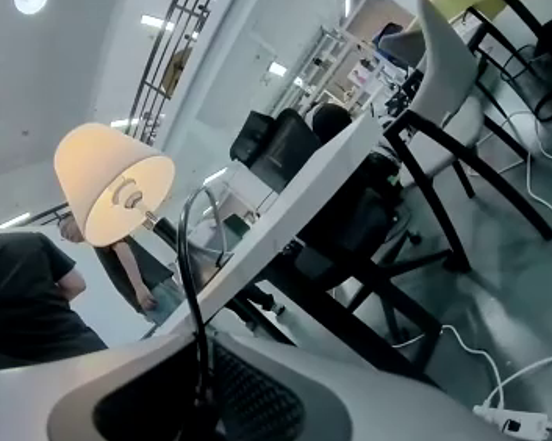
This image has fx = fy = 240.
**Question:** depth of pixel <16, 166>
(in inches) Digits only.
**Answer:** 116.9

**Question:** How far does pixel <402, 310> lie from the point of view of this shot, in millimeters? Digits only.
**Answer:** 720

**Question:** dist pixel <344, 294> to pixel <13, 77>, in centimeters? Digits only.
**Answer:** 530.8

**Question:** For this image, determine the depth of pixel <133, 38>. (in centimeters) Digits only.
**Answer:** 330.0

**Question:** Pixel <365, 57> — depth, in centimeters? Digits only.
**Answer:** 257.9

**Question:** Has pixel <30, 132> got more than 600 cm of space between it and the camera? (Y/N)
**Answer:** N

